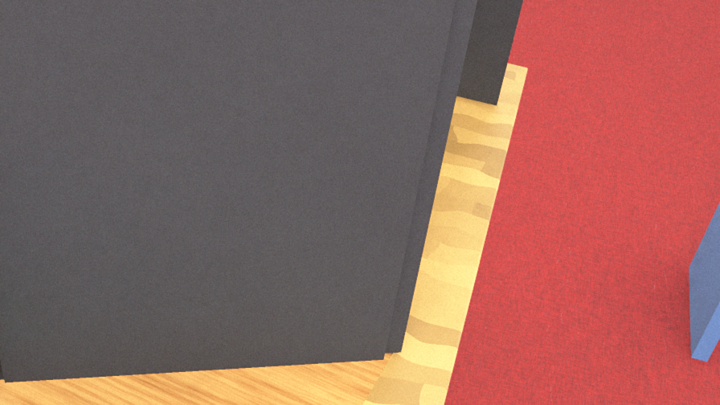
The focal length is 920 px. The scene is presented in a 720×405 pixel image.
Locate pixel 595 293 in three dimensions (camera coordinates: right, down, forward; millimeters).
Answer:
(497, 193, 1945)

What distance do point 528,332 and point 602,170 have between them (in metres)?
0.634

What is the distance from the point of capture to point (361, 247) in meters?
0.636

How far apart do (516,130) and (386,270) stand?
179.7 centimetres

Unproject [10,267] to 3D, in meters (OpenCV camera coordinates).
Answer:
(-0.225, 0.042, 0.593)

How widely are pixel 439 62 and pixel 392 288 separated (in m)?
0.190

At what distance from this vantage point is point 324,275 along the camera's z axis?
64.7cm

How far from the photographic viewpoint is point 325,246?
0.629 meters

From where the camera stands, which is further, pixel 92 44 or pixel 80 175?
pixel 80 175

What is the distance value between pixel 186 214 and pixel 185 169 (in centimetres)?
3.6

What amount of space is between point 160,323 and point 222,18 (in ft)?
0.802

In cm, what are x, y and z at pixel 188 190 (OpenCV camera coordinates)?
(-10.8, -0.8, 57.8)

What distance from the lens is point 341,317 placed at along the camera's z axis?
679 millimetres

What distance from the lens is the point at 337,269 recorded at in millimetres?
646

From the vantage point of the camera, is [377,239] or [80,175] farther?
[377,239]

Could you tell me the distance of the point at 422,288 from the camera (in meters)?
0.785

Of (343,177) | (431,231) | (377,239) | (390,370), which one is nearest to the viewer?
(343,177)

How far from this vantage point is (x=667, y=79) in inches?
106.13

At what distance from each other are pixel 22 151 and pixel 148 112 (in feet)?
0.255

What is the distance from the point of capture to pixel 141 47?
0.508 m

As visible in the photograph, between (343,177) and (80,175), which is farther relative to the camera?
(343,177)

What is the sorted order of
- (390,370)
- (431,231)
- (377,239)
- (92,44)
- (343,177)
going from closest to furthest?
(92,44), (343,177), (377,239), (390,370), (431,231)

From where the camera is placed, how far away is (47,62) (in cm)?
50.4
